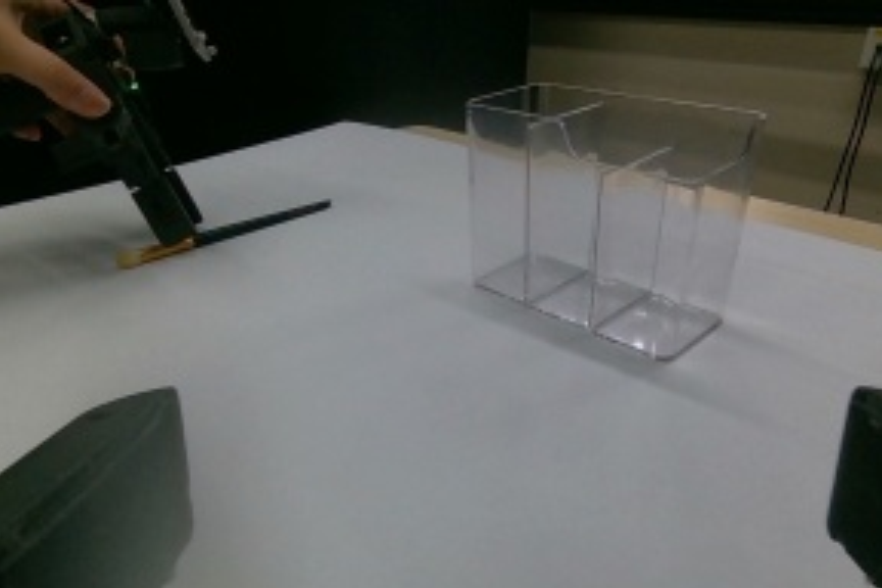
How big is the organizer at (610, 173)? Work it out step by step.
Actual span ~ 13.1 cm
Edges: (472, 203), (739, 238)
Span in pixels = sqrt((739 - 472)**2 + (238 - 203)**2) = 269 px
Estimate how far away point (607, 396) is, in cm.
28.4
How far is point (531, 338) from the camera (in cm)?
32.7
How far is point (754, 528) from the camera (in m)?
0.219
